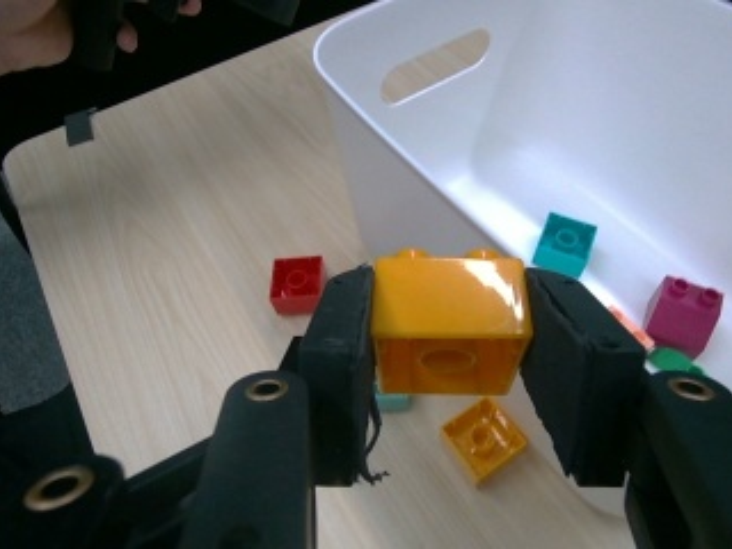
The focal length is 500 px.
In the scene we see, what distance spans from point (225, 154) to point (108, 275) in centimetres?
13.4

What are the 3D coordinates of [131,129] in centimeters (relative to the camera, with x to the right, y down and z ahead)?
(-20.7, -12.9, 45.8)

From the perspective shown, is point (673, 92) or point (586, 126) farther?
point (586, 126)

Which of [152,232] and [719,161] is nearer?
[719,161]

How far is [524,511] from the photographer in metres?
0.24

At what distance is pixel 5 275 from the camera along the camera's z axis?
47.60 inches

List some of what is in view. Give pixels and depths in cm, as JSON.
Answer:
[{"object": "magenta brick", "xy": [685, 314], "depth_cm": 26.0}, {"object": "small orange brick", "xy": [483, 438], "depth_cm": 25.3}, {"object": "large orange brick", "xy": [449, 321], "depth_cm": 9.3}, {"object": "white bin", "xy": [655, 126], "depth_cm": 28.4}, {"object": "teal brick", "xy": [566, 243], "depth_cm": 30.5}, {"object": "red brick", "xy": [296, 282], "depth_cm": 32.4}]

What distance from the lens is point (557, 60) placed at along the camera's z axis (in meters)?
0.31

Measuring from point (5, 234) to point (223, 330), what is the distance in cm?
124.7

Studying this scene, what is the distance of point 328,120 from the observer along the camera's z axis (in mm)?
437

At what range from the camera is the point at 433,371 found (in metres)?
0.10

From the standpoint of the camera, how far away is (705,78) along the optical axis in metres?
0.25

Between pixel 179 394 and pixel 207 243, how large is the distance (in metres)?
0.12

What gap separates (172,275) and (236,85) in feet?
0.72

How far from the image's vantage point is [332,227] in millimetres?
365

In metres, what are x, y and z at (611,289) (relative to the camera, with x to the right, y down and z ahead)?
(0.156, 0.010, 0.302)

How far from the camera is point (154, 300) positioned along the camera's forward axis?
1.136ft

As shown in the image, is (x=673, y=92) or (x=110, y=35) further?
(x=110, y=35)
